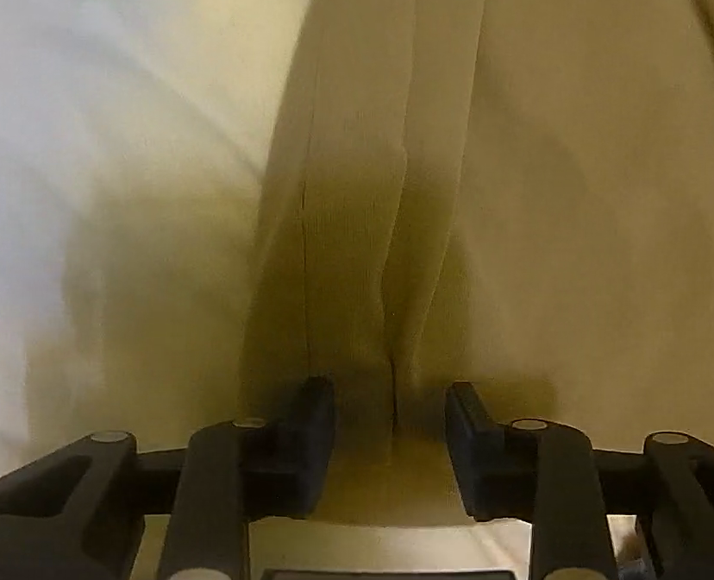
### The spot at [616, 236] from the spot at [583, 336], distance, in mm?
~30 mm

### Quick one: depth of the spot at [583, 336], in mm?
~168 mm

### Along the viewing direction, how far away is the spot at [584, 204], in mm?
~171 mm

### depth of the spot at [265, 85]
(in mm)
~194 mm

